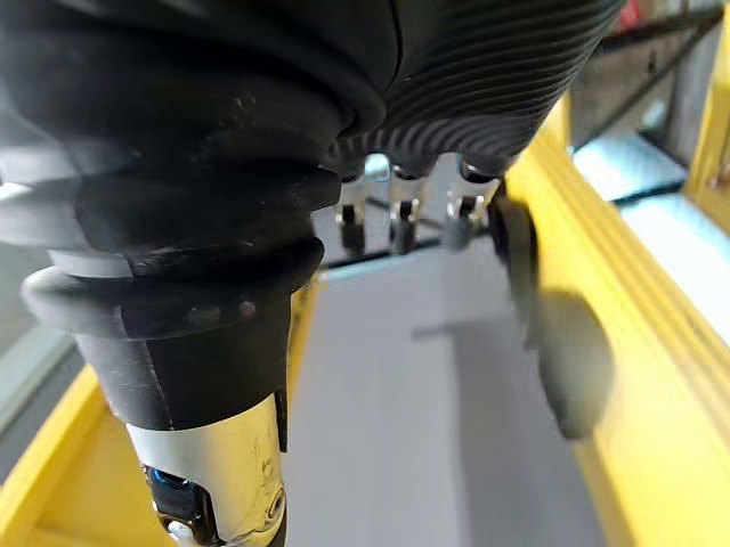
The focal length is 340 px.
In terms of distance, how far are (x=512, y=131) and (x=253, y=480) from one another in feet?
0.319

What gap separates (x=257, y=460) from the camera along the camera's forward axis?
7.2 cm

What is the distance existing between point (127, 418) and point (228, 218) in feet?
0.136

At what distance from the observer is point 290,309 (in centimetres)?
7.1

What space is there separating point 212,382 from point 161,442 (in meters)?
0.016

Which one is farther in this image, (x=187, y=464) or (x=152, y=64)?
(x=187, y=464)

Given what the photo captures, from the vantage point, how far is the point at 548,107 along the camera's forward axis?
8.1 cm

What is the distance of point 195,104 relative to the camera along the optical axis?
4.3 cm

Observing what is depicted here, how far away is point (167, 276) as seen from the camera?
5.1 cm

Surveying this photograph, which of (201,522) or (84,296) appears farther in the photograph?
(201,522)

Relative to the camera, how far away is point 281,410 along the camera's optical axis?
7.4 centimetres

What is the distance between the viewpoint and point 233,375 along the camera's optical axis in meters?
0.061

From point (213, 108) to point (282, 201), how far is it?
0.016 metres

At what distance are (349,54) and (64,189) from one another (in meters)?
0.040

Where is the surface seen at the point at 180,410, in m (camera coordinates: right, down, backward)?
(-0.031, 0.022, -0.061)

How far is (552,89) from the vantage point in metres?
0.070

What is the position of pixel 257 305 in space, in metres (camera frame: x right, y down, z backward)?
(-0.016, 0.003, -0.057)

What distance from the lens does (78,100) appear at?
0.036 m

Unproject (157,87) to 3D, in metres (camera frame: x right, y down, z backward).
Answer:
(-0.023, -0.023, -0.040)

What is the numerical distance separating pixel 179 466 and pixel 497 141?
9.7 cm
